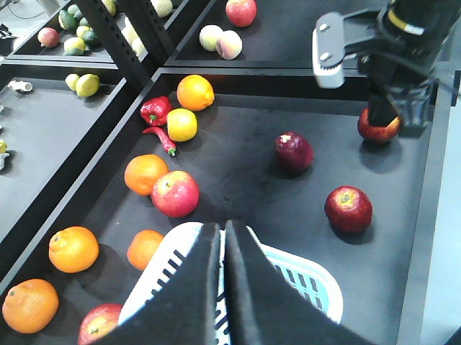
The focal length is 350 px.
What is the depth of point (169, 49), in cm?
105.9
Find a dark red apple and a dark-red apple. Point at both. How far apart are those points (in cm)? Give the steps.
Dark red apple: at (348, 205), depth ≈ 56.5 cm
Dark-red apple: at (242, 17), depth ≈ 110.7 cm
Offset in the image plane ≈ 53.5 cm
Depth offset = 110.7 − 56.5 = 54.2 cm
Distance = √(offset in the image plane² + depth offset²) = √(53.5² + 54.2²) = 76.2 cm
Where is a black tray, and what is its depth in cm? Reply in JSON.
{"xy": [258, 106], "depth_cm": 89.9}
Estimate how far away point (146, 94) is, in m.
0.978
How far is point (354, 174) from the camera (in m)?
0.685
